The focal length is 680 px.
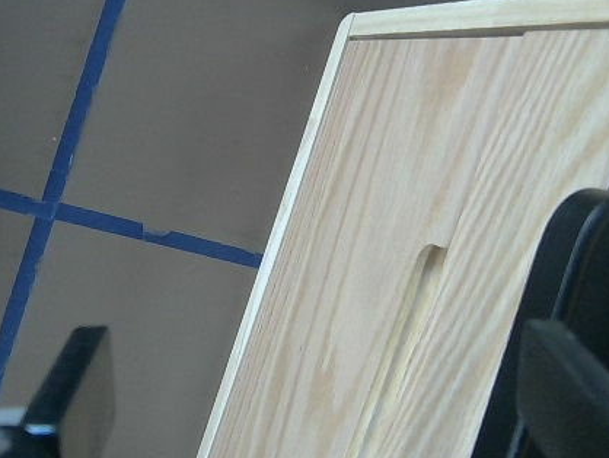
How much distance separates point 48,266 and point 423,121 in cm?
21.7

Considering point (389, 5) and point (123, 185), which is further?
point (389, 5)

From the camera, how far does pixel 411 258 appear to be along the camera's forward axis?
29.9 centimetres

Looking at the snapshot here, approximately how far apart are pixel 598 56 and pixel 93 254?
275 millimetres

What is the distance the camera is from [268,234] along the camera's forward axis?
1.399ft

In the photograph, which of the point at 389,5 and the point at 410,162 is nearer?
the point at 410,162

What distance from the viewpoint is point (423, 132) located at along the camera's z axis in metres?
0.313

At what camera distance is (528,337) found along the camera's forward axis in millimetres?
143

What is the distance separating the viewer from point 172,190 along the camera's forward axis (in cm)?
39.3

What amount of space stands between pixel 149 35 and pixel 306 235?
141 millimetres

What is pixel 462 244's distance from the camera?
271mm

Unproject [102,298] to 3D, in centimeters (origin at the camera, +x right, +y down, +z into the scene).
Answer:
(-11.6, 4.0, 39.1)

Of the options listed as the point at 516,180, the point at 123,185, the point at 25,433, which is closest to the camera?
the point at 25,433

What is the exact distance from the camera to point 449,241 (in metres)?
0.281

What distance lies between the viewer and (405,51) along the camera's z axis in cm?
34.1

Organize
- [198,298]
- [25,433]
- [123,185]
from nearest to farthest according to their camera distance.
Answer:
[25,433] < [123,185] < [198,298]

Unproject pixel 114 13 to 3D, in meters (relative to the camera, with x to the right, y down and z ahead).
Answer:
(-0.102, -0.115, 0.354)

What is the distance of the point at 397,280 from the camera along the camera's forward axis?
1.001 feet

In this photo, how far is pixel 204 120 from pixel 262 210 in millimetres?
68

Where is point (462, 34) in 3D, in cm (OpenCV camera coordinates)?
(7.1, -8.8, 30.7)

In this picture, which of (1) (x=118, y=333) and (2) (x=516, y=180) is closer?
(2) (x=516, y=180)

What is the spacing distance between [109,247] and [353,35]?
0.186 metres

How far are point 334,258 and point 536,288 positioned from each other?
0.557ft
